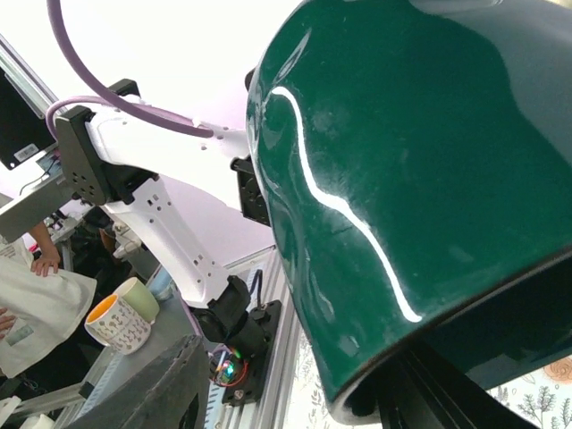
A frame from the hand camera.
To push the dark green mug @ (458,120) closer to the beige cup @ (117,326), which way in the camera image should the gripper shove it, right or left? Left.
If two balls were rolled at equal speed straight from the camera, one to the dark green mug @ (458,120) and one to the beige cup @ (117,326), which object would be hit later, the beige cup @ (117,326) or the dark green mug @ (458,120)? The beige cup.
In a left-right flipped copy of this picture, which side would the beige cup @ (117,326) be on relative to the dark green mug @ (458,120), left or right? Right.
If the beige cup @ (117,326) and the dark green mug @ (458,120) were towed in a line straight toward the camera, would the dark green mug @ (458,120) be in front? Yes.
